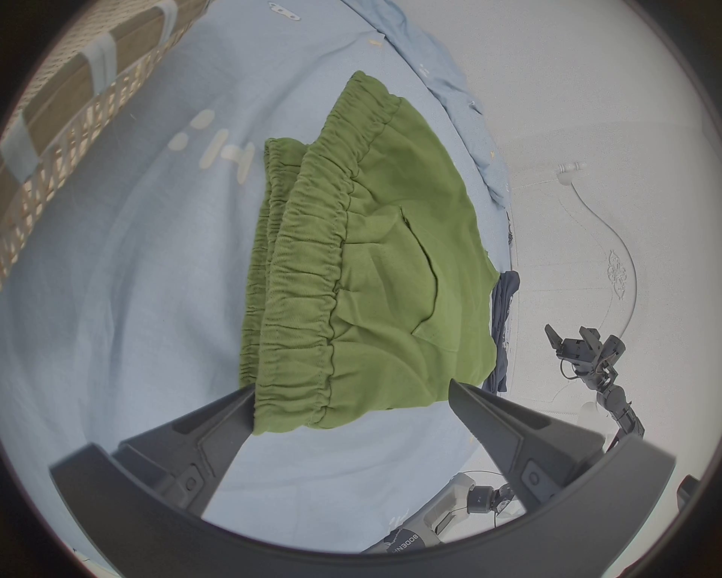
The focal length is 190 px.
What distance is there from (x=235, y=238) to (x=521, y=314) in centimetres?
107.1

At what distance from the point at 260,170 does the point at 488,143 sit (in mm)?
751

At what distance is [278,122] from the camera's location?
0.330 feet

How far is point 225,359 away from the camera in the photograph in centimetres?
8.3

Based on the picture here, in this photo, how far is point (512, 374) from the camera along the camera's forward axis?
69.6 cm

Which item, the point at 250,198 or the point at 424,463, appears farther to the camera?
the point at 424,463

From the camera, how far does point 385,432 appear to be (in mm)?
165

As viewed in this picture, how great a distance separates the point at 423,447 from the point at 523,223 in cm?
118.5

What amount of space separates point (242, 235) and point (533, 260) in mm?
1159

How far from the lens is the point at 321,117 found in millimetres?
125

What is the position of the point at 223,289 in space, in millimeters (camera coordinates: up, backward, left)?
(0, -85, 68)

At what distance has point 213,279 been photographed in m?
0.081

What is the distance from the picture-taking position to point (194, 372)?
2.83 inches

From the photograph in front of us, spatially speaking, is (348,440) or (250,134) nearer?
(250,134)

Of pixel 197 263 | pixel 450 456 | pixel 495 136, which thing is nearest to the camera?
pixel 197 263

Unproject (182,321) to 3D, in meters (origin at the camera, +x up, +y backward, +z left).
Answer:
(-0.015, -0.070, 0.083)

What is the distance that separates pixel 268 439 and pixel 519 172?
168.5 centimetres

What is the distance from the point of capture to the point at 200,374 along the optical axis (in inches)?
2.91

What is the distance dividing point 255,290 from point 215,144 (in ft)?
0.282

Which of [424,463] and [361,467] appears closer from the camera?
[361,467]

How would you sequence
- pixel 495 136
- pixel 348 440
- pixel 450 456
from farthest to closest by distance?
1. pixel 495 136
2. pixel 450 456
3. pixel 348 440

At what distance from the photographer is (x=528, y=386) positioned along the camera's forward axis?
0.624m

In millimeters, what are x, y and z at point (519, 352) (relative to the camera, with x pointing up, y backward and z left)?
(-288, -710, -721)
